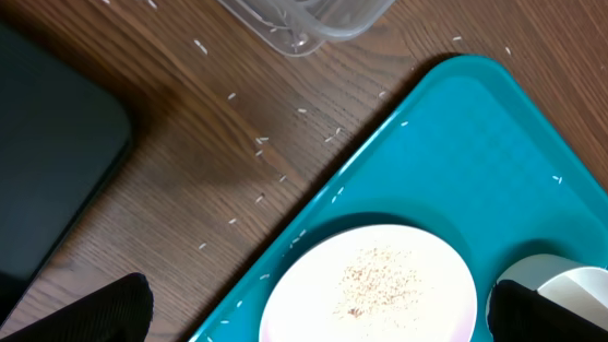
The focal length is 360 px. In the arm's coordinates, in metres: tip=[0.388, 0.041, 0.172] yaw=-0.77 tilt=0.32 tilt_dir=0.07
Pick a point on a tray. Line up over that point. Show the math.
Tray: pixel (465, 171)
Where the gripper would land: (269, 161)
Offset right in the image ≈ 0.162 m
Offset up in the image ≈ -0.013 m
Image right, in the arm's axes = (cos(yaw), sin(yaw)) = (cos(-0.77), sin(-0.77)) = (0.718, -0.696)
Image up, in the arm's axes = (-sin(yaw), cos(yaw)) = (0.696, 0.718)
Move = offset right · image right + offset up · image up = 0.162 · (0.718, -0.696) + (-0.013) · (0.696, 0.718) = (0.107, -0.122) m
Goal = tip + move = (0.388, 0.041) + (0.107, -0.122) = (0.495, -0.081) m
Length of the move = √(0.107² + (-0.122)²) = 0.162 m
Already lined up (within 0.02 m)? 0.162 ≥ 0.02, so no
